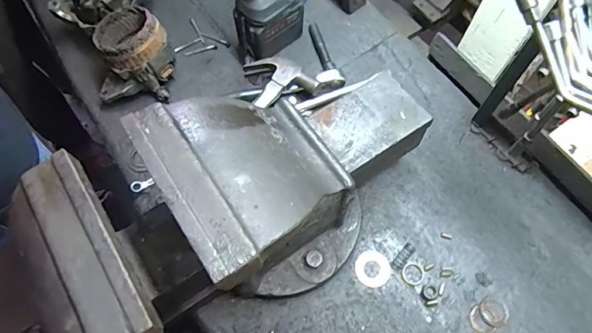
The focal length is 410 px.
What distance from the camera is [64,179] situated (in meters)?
0.392

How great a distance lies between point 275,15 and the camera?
693 millimetres

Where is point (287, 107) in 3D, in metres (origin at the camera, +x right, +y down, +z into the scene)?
(-0.010, -0.075, 0.522)

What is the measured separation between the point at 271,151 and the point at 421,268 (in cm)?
32.7

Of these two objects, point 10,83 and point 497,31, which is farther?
point 10,83

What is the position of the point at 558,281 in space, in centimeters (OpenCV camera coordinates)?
(39.7, 17.3, 61.8)

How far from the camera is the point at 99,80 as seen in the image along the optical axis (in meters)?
0.752

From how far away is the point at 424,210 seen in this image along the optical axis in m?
0.664

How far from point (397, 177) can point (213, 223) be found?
1.297ft

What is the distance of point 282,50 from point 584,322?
0.666 metres

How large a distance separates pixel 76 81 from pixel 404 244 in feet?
2.133

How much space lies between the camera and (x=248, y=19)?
68.9cm

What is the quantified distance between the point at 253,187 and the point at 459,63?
0.514 meters

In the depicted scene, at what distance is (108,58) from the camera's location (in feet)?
2.275

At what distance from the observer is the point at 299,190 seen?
1.412ft

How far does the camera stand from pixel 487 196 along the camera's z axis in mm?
675

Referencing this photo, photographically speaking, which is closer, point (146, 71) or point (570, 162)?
point (570, 162)

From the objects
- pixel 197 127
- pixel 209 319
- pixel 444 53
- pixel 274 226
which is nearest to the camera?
pixel 274 226

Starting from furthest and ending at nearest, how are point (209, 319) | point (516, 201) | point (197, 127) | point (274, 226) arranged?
point (516, 201) → point (209, 319) → point (197, 127) → point (274, 226)

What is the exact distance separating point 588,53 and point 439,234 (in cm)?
32.6

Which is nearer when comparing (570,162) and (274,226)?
(274,226)

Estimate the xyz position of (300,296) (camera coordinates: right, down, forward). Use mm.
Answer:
(7, 190, 603)

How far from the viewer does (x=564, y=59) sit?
0.414 metres
